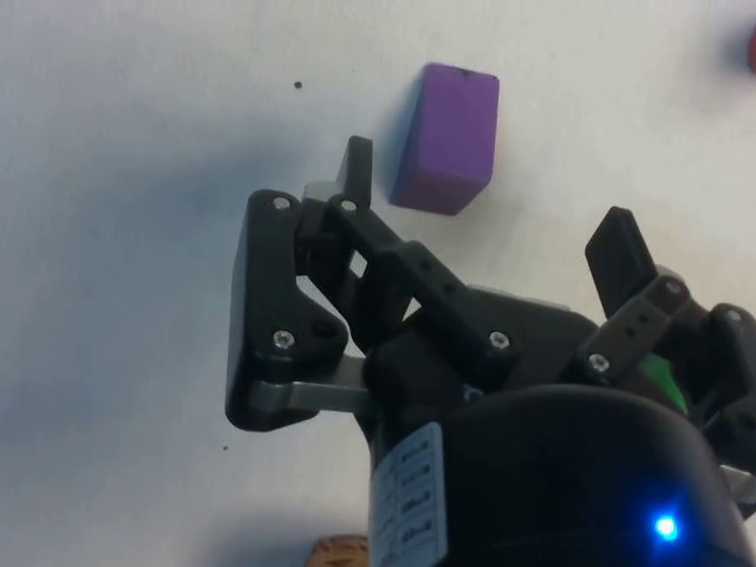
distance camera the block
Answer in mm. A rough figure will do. 256 mm
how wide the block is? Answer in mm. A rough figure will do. 31 mm
